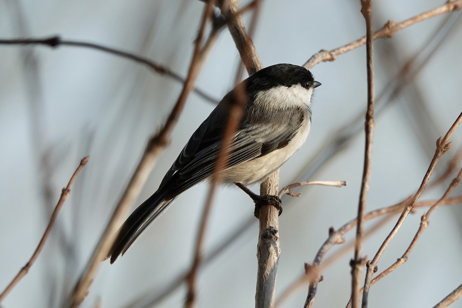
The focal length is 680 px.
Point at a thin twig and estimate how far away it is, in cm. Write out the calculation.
Position in the image: (309, 183)
Edges: (279, 191), (346, 181)
Apparent size = sqrt((346 - 279)^2 + (191 - 181)^2) = 68 px
Physical size ≈ 2.6 cm
Distance = focal length * physical size / apparent size = 680 * 2.6 / 68 = 26.0 cm
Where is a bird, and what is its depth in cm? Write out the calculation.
Position in the image: (246, 146)
Edges: (107, 257), (312, 80)
Apparent size = sqrt((312 - 107)^2 + (257 - 80)^2) = 271 px
Physical size ≈ 12.1 cm
Distance = focal length * physical size / apparent size = 680 * 12.1 / 271 = 30.4 cm
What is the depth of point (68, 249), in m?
0.183
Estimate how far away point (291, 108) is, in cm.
31.8
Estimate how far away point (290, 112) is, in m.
0.317
